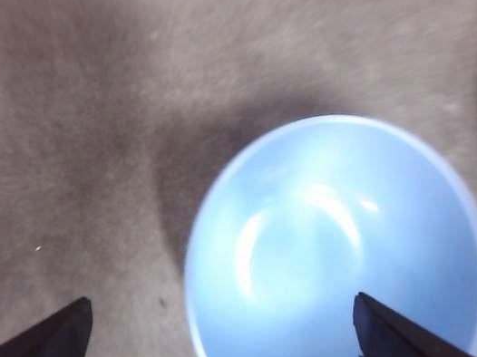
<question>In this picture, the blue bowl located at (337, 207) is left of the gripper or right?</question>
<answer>right</answer>
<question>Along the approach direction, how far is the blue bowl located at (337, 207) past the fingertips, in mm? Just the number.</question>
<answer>97</answer>
